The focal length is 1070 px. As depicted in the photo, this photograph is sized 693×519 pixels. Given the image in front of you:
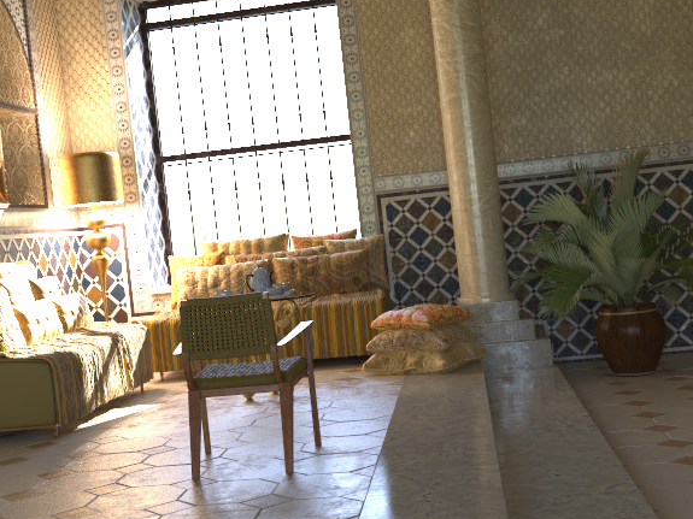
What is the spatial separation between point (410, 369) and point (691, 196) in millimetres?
4439

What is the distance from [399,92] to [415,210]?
1487 mm

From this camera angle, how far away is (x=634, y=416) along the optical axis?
967 centimetres

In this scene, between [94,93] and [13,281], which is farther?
[94,93]

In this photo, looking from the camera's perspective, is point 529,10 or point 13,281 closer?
point 13,281

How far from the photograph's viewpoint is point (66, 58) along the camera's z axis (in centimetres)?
1376

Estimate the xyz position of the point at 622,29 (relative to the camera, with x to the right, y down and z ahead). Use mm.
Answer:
(3322, -2779, 13042)

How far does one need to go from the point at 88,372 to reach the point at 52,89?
4.92 meters

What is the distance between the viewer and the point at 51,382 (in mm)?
9150

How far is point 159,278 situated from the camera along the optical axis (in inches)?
562

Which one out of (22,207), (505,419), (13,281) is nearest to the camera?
(505,419)

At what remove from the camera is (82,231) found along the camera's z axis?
45.4 feet

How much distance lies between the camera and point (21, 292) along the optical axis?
10.4m

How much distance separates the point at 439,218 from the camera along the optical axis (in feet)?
43.8

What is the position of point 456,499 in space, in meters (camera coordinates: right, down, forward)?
(0.61, 1.34, 6.03)

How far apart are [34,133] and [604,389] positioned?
717 cm

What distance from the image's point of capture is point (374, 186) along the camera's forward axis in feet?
44.0

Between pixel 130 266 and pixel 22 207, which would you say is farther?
pixel 130 266

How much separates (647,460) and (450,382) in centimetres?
260

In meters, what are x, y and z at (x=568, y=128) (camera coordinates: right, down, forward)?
(2.70, -1.60, 13.15)

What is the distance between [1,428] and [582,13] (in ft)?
27.3

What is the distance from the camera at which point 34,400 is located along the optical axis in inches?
361

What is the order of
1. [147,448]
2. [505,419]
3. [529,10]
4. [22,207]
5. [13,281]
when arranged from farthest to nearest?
1. [529,10]
2. [22,207]
3. [13,281]
4. [505,419]
5. [147,448]
